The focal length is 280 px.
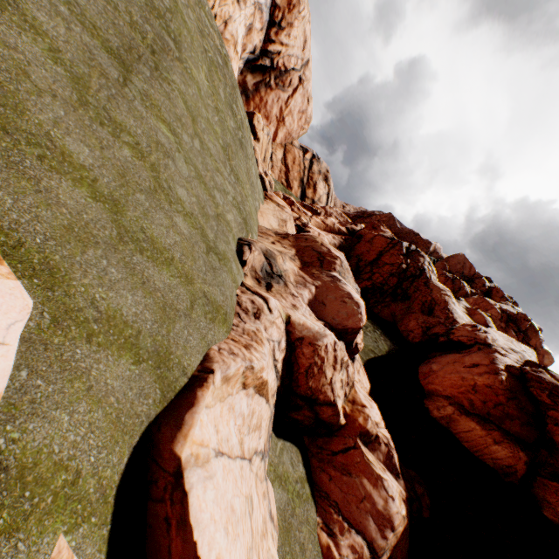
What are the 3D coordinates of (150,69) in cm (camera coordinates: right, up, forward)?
(-575, 937, 1247)

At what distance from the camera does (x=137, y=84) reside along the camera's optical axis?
1124 cm

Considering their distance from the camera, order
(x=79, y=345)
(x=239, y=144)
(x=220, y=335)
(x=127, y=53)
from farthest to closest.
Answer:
(x=239, y=144)
(x=127, y=53)
(x=220, y=335)
(x=79, y=345)

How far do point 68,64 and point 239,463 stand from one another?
42.8 ft

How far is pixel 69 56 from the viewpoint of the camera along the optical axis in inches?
342

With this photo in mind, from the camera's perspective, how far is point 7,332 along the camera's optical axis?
15.3 feet

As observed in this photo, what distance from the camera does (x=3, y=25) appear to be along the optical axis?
701 centimetres

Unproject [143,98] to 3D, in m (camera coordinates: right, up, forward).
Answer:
(-5.48, 7.31, 11.27)

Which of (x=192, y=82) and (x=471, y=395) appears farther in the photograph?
(x=471, y=395)

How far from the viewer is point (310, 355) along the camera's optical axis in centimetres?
1437

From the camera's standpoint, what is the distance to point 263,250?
58.9 ft

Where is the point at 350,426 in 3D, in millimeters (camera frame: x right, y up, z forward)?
(4111, -8499, 16141)

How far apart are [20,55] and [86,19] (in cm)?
453

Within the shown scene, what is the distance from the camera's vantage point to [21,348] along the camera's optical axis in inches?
189

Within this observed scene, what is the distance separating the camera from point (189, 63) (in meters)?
16.1

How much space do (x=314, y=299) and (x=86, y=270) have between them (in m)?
13.6

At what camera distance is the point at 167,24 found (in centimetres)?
1506

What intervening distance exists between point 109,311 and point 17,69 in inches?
255

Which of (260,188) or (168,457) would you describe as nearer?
(168,457)

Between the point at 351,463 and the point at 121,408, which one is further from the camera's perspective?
the point at 351,463

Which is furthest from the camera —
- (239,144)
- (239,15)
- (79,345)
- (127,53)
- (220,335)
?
(239,15)

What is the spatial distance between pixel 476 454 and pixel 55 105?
30778 mm

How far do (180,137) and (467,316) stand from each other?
42202mm
